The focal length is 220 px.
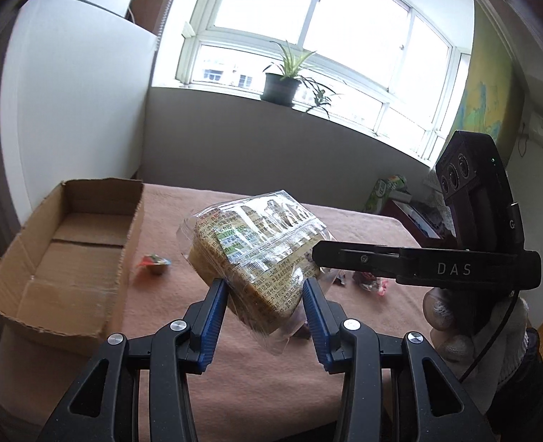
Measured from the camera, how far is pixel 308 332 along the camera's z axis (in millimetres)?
226

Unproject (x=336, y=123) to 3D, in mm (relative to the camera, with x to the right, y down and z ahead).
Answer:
(271, -405, 826)

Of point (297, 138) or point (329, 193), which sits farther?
point (329, 193)

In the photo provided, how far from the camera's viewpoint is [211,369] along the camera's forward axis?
0.167 m

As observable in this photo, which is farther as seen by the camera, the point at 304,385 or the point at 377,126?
the point at 377,126

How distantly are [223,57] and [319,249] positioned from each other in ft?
5.183

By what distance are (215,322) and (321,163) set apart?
916 mm

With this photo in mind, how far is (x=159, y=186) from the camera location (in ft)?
1.317

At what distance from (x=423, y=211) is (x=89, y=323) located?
55.69 inches

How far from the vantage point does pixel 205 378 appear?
157mm

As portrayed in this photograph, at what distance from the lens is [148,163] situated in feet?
2.472

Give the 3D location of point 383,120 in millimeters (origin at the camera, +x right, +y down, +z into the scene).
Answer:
(1012, -903, 1642)

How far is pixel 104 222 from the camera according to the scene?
0.897 ft

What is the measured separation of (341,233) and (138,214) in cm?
37.9

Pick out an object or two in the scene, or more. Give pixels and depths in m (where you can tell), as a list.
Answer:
- open cardboard box [66,254]
- worktop [269,375]: 0.177 m
- bagged bread [250,255]: 0.118 m

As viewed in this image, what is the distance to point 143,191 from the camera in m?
0.268

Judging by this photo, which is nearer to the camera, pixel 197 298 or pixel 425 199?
pixel 197 298

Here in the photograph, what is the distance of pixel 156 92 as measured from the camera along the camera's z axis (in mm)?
610
